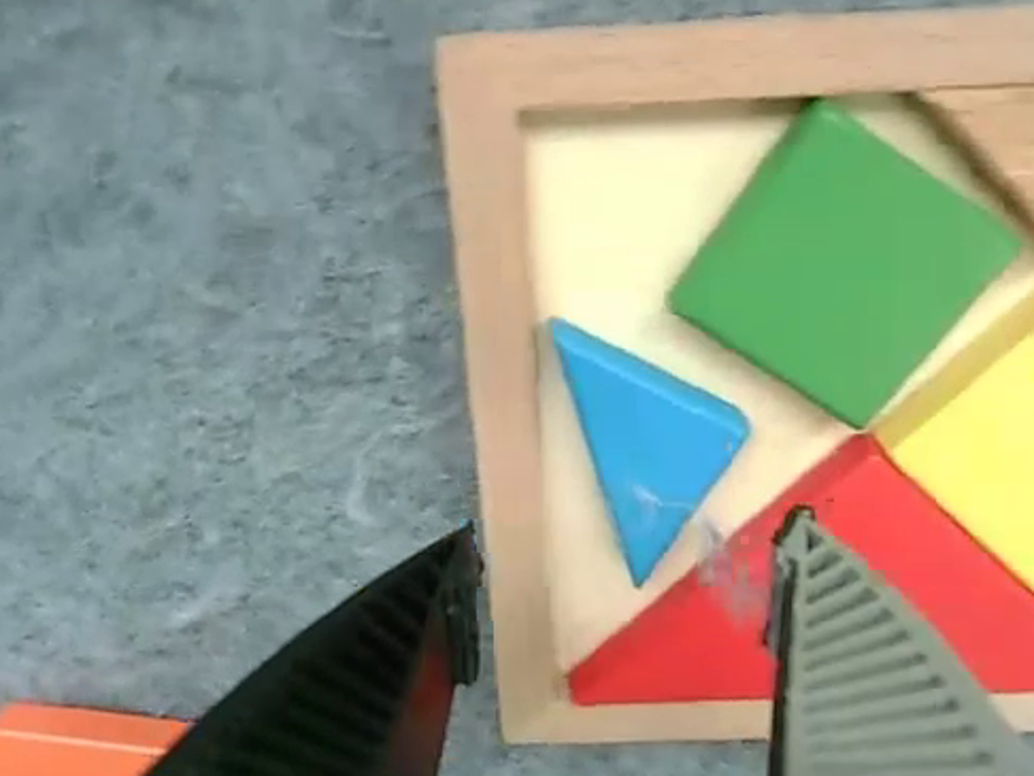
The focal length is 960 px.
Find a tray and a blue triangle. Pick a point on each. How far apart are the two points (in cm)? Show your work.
Tray: at (486, 330), depth: about 14.0 cm
Blue triangle: at (647, 441), depth: about 14.6 cm
Offset in the image plane: about 2.9 cm
Depth offset = 14.6 - 14.0 = 0.6 cm
Distance = sqrt(offset in the image plane^2 + depth offset^2) = sqrt(2.9^2 + 0.6^2) = 3.0 cm
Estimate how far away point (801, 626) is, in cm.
10.3
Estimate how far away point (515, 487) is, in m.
0.151
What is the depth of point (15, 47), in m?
0.133
